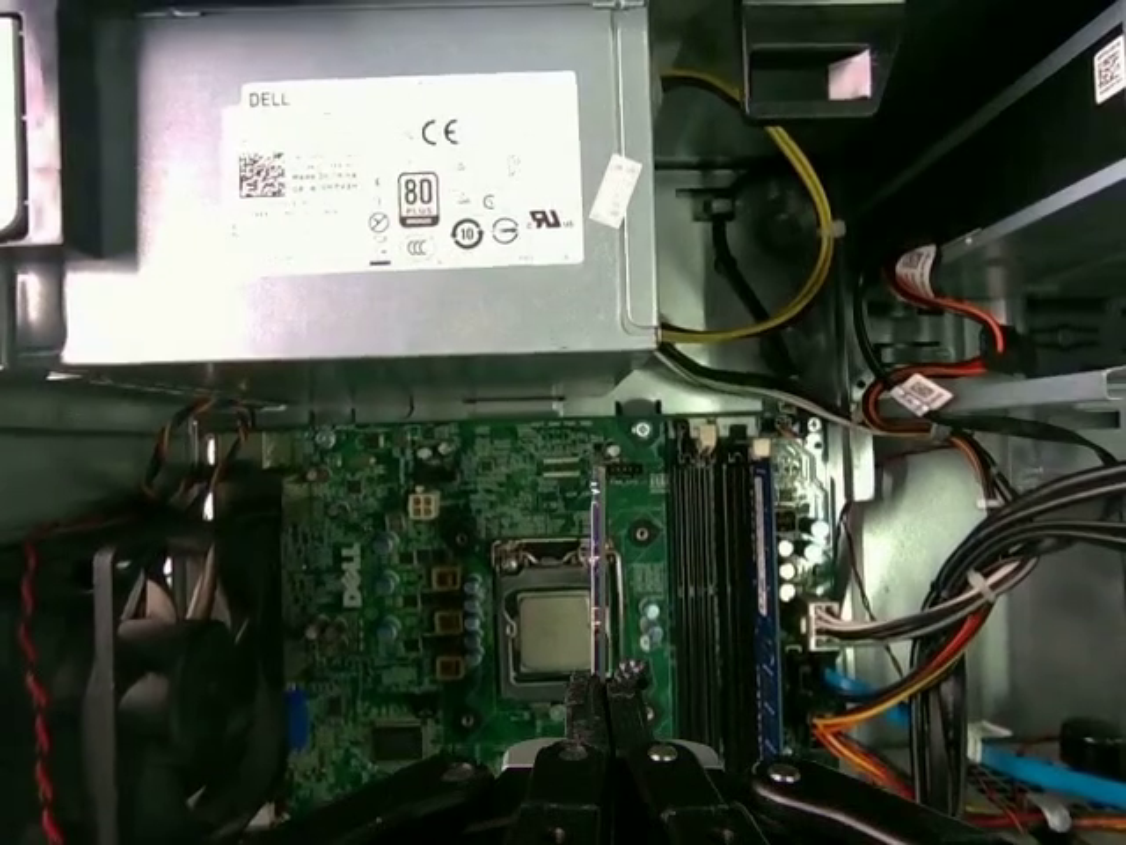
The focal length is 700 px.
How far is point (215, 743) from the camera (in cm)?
19.7
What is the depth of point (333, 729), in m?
0.289
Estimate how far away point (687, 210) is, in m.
0.307
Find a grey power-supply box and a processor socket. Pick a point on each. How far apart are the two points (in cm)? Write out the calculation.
Grey power-supply box: at (354, 196), depth ≈ 15.1 cm
Processor socket: at (549, 639), depth ≈ 28.5 cm
Gap across the image ≈ 14.2 cm
Depth gap = 28.5 - 15.1 = 13.4 cm
Total distance = √(gap across the image² + depth gap²) = √(14.2² + 13.4²) = 19.5 cm
